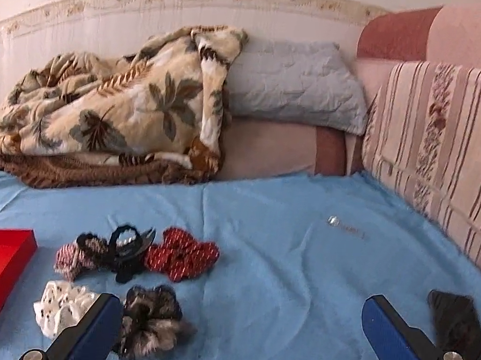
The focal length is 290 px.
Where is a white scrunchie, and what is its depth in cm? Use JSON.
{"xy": [64, 302], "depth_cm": 27.8}
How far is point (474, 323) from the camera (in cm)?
26.5
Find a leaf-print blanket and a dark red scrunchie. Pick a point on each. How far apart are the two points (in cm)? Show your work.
Leaf-print blanket: at (156, 104), depth ≈ 60.3 cm
Dark red scrunchie: at (182, 257), depth ≈ 38.5 cm
Offset across the image ≈ 32.5 cm
Depth offset = 60.3 - 38.5 = 21.8 cm
Straight-line distance = sqrt(offset across the image^2 + depth offset^2) = sqrt(32.5^2 + 21.8^2) = 39.1 cm
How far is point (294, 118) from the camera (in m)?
0.70
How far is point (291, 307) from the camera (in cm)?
33.5
